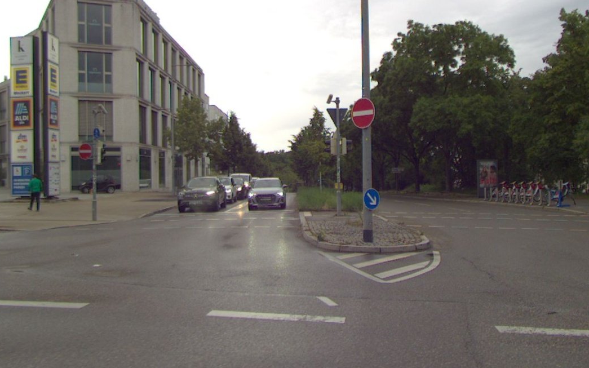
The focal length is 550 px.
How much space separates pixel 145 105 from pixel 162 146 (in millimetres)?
7013

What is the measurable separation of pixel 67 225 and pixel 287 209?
26.3 feet

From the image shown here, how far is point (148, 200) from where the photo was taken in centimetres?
2871

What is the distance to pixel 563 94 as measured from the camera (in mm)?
34567

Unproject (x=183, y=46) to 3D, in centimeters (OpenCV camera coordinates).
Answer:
(-1445, -1716, 7110)

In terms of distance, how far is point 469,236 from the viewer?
12.7 m

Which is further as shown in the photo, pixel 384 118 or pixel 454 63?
pixel 384 118

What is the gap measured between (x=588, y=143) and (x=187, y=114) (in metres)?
27.9

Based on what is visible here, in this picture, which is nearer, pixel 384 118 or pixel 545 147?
pixel 545 147

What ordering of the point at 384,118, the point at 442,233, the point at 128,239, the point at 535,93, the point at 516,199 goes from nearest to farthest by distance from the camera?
the point at 128,239 → the point at 442,233 → the point at 516,199 → the point at 535,93 → the point at 384,118

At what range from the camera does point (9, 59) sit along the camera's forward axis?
109 feet

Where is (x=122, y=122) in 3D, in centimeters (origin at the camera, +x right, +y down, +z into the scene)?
(-1471, -510, 4704)

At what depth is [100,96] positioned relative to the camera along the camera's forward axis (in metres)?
46.5

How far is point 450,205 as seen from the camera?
76.3 feet

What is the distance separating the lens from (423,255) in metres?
9.82

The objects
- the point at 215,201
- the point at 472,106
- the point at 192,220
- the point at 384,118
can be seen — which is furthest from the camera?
the point at 384,118

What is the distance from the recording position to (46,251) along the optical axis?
1045 cm

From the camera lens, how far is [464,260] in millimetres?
9467

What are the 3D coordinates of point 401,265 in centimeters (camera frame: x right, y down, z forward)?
(169, 123, 889)

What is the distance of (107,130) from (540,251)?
42197mm

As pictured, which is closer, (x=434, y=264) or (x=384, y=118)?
(x=434, y=264)

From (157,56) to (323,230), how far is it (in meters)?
49.2

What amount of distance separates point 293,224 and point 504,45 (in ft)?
105
